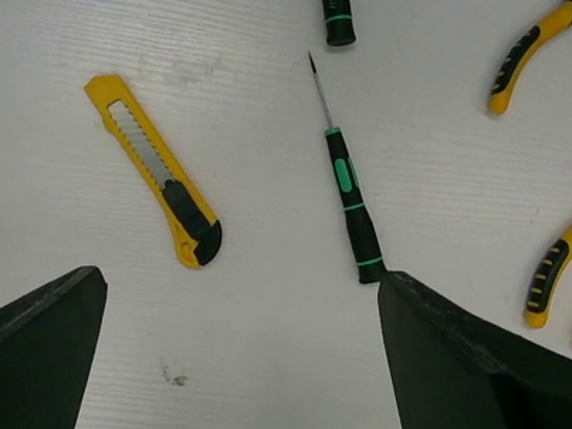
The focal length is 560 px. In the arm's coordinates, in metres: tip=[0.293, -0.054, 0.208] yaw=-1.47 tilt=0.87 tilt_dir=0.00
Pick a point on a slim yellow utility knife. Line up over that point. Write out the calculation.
Slim yellow utility knife: pixel (192, 222)
Where the gripper would land: (215, 240)
Error right in the image ≈ -0.014 m
Error up in the image ≈ 0.011 m
Image right, in the arm's axes = (cos(yaw), sin(yaw)) = (cos(-1.47), sin(-1.47)) = (0.101, -0.995)
Image up, in the arm's axes = (-sin(yaw), cos(yaw)) = (0.995, 0.101)
Move = error right · image right + error up · image up = -0.014 · (0.101, -0.995) + 0.011 · (0.995, 0.101) = (0.010, 0.015) m
New position = tip + move = (0.293, -0.054) + (0.010, 0.015) = (0.303, -0.039) m
Length of the move = √(0.010² + 0.015²) = 0.018 m
Already lined up (within 0.02 m)? 0.018 < 0.02, so yes
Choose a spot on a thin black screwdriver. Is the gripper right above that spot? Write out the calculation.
Thin black screwdriver: pixel (362, 237)
Where the gripper would land: (215, 240)
Error right in the image ≈ 0.089 m
Error up in the image ≈ 0.002 m
Image right, in the arm's axes = (cos(yaw), sin(yaw)) = (cos(-1.47), sin(-1.47)) = (0.101, -0.995)
Image up, in the arm's axes = (-sin(yaw), cos(yaw)) = (0.995, 0.101)
Move = error right · image right + error up · image up = 0.089 · (0.101, -0.995) + 0.002 · (0.995, 0.101) = (0.011, -0.088) m
New position = tip + move = (0.293, -0.054) + (0.011, -0.088) = (0.304, -0.142) m
Length of the move = √(0.011² + (-0.088)²) = 0.089 m
Lined up (within 0.02 m)? 0.089 ≥ 0.02, so no
